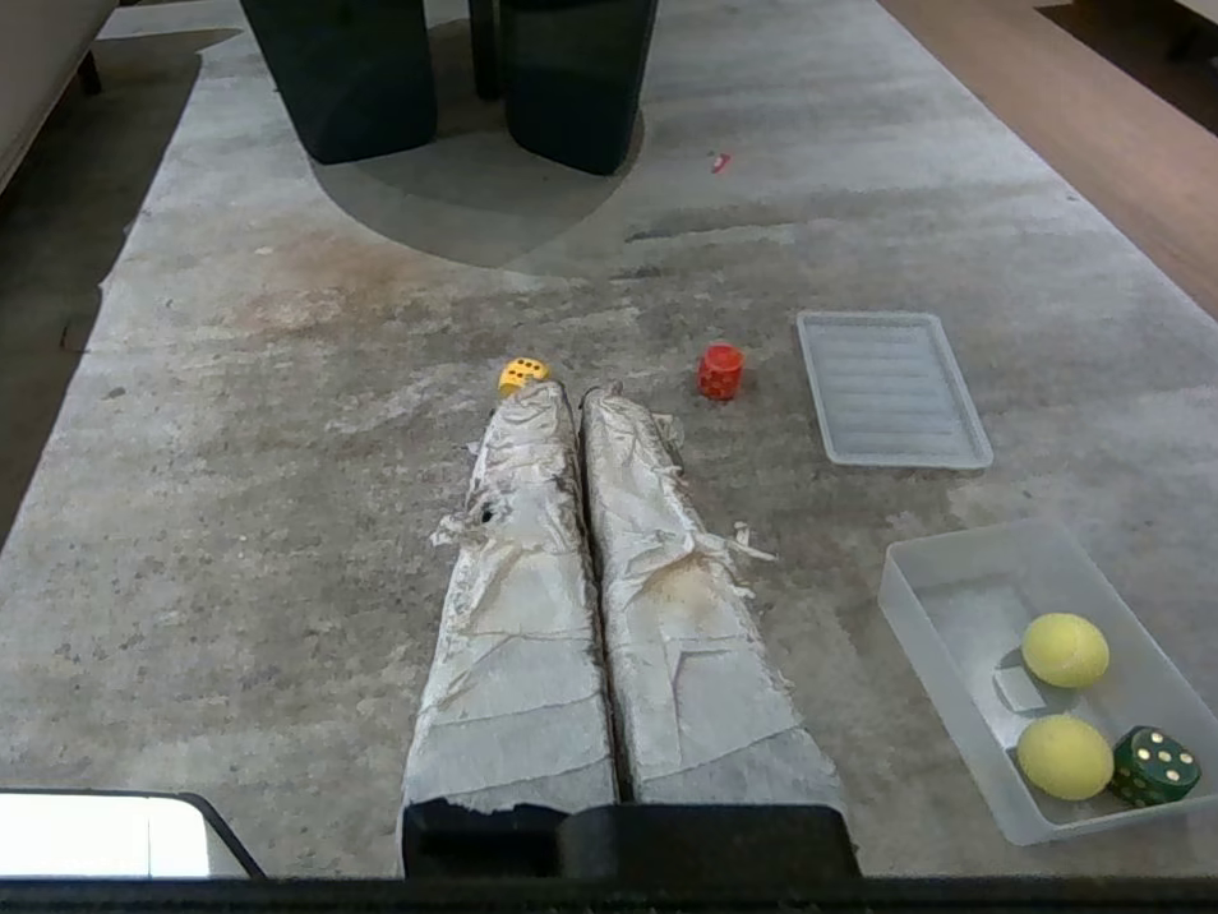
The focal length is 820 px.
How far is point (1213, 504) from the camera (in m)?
0.869
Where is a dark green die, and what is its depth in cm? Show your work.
Pixel: (1156, 765)
Opposite edges: (1156, 728), (1156, 804)
Size in the image = 804 - 728 = 76 px
Physical size ≈ 5.9 cm
Distance = focal length · physical size / size in the image = 820 · 5.9 / 76 = 63.7 cm
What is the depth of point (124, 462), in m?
1.006
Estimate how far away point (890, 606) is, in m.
0.794
